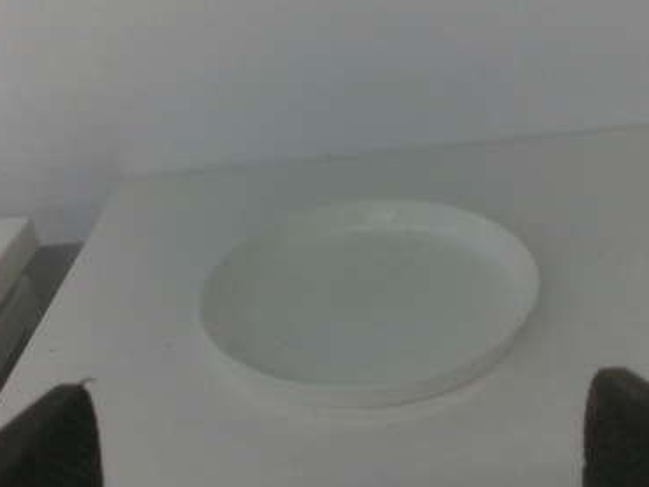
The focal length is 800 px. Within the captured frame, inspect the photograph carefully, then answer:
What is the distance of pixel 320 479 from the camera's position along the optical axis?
0.34 m

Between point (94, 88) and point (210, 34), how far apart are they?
101mm

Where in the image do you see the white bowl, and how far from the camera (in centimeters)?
(370, 296), 45.3 centimeters

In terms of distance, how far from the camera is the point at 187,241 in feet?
1.77

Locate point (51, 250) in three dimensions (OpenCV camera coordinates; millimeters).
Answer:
(-219, 6, 640)

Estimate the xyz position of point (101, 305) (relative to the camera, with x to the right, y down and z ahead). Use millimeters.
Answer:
(-135, 37, 483)

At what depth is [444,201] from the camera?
545 mm

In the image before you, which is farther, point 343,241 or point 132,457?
point 343,241

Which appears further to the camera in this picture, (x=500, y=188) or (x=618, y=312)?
(x=500, y=188)

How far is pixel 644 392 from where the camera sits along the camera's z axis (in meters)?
0.11

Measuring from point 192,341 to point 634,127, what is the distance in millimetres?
381

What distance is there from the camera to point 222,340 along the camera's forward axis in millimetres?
422

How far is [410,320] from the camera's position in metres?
0.43

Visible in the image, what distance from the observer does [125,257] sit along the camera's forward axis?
0.53 metres

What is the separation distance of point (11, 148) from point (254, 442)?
0.38 m

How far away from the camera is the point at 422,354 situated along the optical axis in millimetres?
403

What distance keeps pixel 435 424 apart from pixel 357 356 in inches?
2.43

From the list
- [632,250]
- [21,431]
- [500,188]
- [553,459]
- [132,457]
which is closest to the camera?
[21,431]
